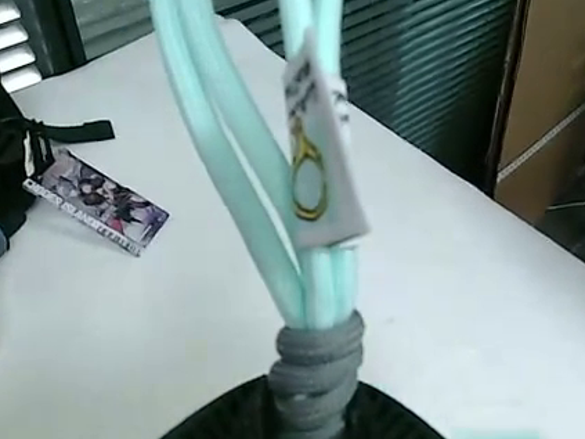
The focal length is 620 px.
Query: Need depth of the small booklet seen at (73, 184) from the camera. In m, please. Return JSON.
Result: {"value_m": 0.518}
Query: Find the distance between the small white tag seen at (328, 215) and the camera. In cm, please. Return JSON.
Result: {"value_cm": 11.8}
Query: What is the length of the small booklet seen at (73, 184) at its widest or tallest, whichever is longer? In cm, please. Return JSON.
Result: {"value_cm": 10.3}
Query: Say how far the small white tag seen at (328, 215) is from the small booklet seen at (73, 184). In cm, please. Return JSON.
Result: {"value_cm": 45.8}
